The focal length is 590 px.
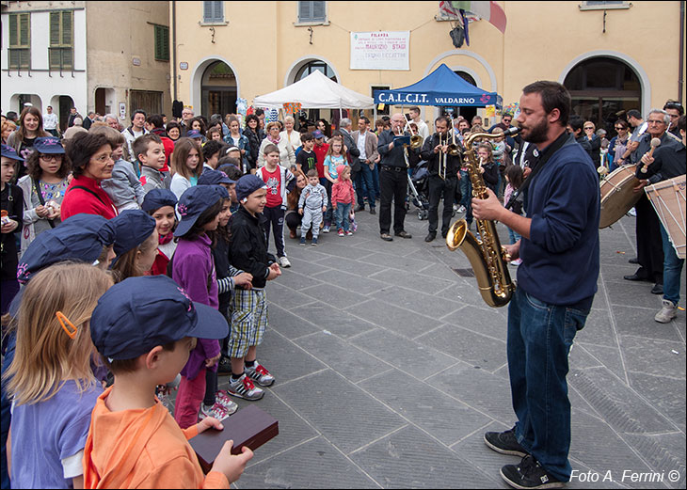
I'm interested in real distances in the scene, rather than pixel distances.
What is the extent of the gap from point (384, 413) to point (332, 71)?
16.9 metres

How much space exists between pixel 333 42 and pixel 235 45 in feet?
11.5

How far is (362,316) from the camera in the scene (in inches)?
222

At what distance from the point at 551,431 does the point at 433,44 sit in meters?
15.9

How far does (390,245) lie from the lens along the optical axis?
8719 mm

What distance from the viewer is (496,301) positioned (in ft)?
11.1

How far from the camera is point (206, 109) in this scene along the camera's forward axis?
21.7 metres

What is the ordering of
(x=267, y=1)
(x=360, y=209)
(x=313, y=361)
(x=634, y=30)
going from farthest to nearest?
(x=267, y=1)
(x=634, y=30)
(x=360, y=209)
(x=313, y=361)

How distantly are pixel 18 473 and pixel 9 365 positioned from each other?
1.40 feet

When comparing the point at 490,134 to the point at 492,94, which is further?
the point at 492,94

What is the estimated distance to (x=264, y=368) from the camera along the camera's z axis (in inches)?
175

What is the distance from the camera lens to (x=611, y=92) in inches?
647

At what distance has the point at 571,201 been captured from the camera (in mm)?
2738

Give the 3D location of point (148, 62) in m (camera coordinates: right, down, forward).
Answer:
(-7.66, -7.17, 23.12)

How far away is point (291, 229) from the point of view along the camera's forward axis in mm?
9078

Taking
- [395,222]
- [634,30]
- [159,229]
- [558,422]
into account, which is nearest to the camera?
[558,422]

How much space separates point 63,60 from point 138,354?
24067 millimetres

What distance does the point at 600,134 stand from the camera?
13.3 meters

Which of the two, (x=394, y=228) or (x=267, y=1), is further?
(x=267, y=1)

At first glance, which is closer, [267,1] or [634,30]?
[634,30]

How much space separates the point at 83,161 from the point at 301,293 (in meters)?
3.02

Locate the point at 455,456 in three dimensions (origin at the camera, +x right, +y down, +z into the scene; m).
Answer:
(0.62, 1.18, 3.29)

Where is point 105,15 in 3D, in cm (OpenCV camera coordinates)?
(-891, -861, 2209)
